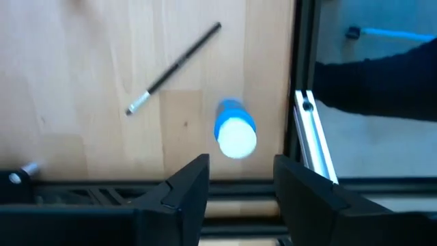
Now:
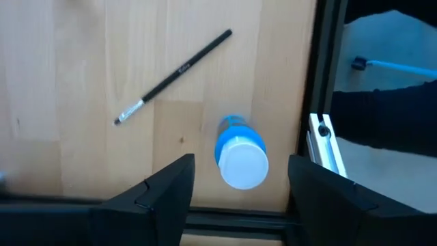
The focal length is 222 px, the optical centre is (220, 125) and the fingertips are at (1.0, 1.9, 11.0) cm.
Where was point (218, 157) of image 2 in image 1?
[217, 136]
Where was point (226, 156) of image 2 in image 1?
[223, 136]
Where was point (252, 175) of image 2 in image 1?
[246, 150]
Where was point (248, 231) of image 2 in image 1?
[248, 195]
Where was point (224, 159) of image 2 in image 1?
[222, 138]
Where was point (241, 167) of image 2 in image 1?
[235, 142]
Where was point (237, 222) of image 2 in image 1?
[238, 188]
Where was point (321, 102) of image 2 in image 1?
[305, 80]
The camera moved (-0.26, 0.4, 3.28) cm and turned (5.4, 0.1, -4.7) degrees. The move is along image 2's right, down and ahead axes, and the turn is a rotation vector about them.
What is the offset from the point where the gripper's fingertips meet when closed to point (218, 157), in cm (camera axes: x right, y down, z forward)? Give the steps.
Same point in image 1: (217, 136)
Lens distortion: small
With the camera's turn undone = (217, 136) rotated by (-5.4, -0.1, 4.7) degrees = (215, 157)
Shift in x = 215 − 218 = -3 px, too small to triangulate
Estimated depth ≈ 14.2 cm
Right of the camera = (x − centre x) × depth / focal length = (218 − 220) × 14.2 / 222 = -0.1 cm
Down from the camera = (y − centre y) × depth / focal length = (157 − 125) × 14.2 / 222 = 2.0 cm
Offset = (right, down, depth) − fingertips = (-0.1, 2.0, 14.2) − (1.0, 1.9, 11.0) = (-1.1, 0.1, 3.2) cm
Between the fingers? no
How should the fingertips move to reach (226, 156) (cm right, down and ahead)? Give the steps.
Same point in image 1: (223, 136)
Lens distortion: small
With the camera's turn undone = (223, 136) rotated by (-5.4, -0.1, 4.7) degrees = (221, 157)
Shift in x = 221 − 226 = -5 px, too small to triangulate
Estimated depth ≈ 12.1 cm
Right of the camera = (x − centre x) × depth / focal length = (226 − 220) × 12.1 / 222 = 0.3 cm
Down from the camera = (y − centre y) × depth / focal length = (156 − 125) × 12.1 / 222 = 1.7 cm
Offset = (right, down, depth) − fingertips = (0.3, 1.7, 12.1) − (1.0, 1.9, 11.0) = (-0.7, -0.2, 1.1) cm
Between the fingers? maybe
